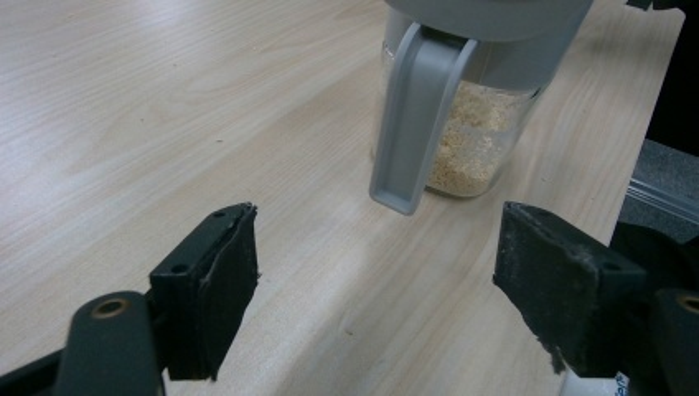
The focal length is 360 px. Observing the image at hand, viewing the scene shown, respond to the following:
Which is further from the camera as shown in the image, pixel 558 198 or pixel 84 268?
pixel 558 198

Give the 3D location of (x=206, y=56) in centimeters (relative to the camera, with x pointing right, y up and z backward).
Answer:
(-10.9, 10.8, -27.2)

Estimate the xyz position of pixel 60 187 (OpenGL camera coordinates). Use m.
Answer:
(-0.150, 0.006, -0.183)

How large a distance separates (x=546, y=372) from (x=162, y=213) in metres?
0.18

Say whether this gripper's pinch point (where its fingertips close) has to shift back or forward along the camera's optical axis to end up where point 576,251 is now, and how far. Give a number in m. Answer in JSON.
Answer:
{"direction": "back", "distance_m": 0.042}

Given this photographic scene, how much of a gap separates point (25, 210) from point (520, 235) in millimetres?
217

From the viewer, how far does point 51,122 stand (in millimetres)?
214

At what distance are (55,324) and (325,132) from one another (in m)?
0.16

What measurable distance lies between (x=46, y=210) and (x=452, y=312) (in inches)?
7.79

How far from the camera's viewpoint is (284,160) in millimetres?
204

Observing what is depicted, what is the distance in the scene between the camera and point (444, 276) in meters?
0.16

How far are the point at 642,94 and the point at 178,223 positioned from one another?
335 millimetres

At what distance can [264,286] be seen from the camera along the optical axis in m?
0.15

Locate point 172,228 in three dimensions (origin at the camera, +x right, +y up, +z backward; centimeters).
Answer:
(-8.5, -1.4, -17.1)

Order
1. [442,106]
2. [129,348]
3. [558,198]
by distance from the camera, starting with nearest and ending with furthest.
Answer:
[129,348], [442,106], [558,198]

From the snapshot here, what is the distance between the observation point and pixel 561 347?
7.5 centimetres

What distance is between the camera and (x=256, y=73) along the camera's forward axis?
260 millimetres

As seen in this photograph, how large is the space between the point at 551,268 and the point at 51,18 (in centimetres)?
40.0

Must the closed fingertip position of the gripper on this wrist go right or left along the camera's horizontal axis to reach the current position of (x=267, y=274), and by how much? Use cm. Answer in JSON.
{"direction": "left", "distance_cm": 4.6}

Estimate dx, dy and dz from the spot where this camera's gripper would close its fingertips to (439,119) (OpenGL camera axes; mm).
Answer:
(21, 34, -9)

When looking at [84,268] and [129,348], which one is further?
[84,268]

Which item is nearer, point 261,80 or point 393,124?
point 393,124

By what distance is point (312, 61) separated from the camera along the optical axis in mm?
274

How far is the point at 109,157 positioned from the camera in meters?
0.20

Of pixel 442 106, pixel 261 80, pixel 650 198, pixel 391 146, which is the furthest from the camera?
pixel 650 198

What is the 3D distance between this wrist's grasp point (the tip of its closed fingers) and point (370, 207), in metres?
0.07

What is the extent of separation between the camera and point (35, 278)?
0.496 feet
